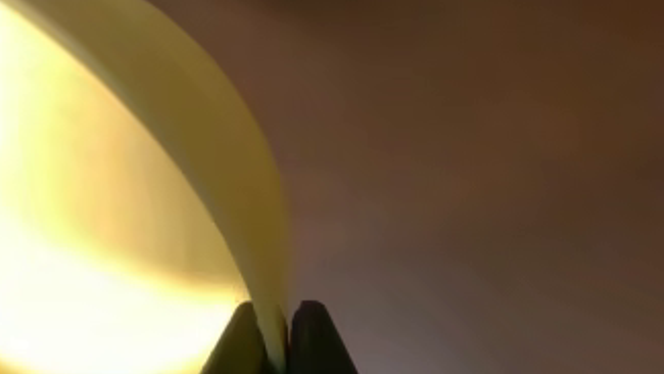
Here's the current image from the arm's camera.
Input: Does the point at column 466, row 305 sit beyond the 0.8 m mark from the camera?
Output: no
Input: Does the point at column 642, row 70 sit beyond the 0.2 m mark from the camera?
Output: yes
Input: Does the point at column 662, row 125 sit beyond the 0.6 m mark from the camera?
Output: no
Input: Does the point at column 348, row 219 sit beyond the 0.49 m mark from the camera?
Output: no
Input: Does the point at column 415, row 313 sit beyond the 0.61 m mark from the camera?
Output: no
Input: Does the point at column 280, row 76 sit beyond the 0.15 m mark from the camera?
Output: yes
Input: What's the depth of the point at column 346, row 64 in this frame, in meters? Leave out the unit.
Output: 0.336
Input: Please give distance of the point at column 415, row 313 from the point at column 642, row 70. Give it in meters. Leave out the unit.
Output: 0.153
